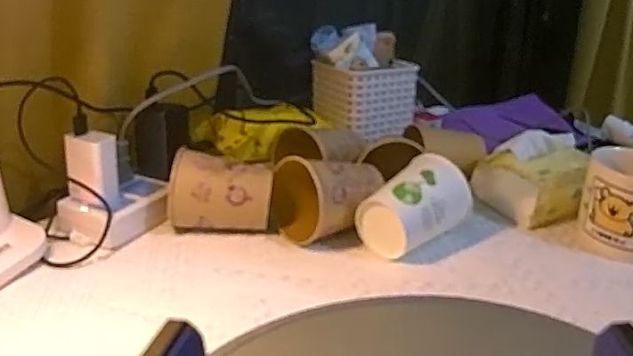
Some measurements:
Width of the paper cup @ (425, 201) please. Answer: 0.057 m
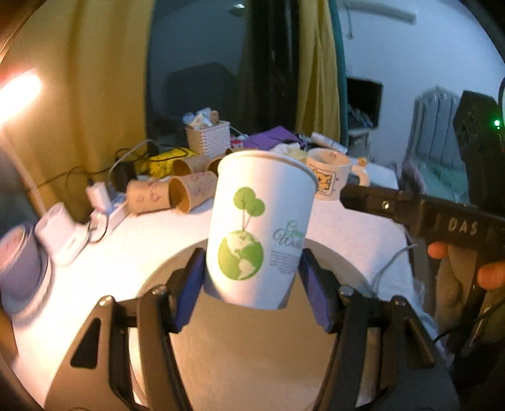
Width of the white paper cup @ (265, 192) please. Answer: 0.054 m
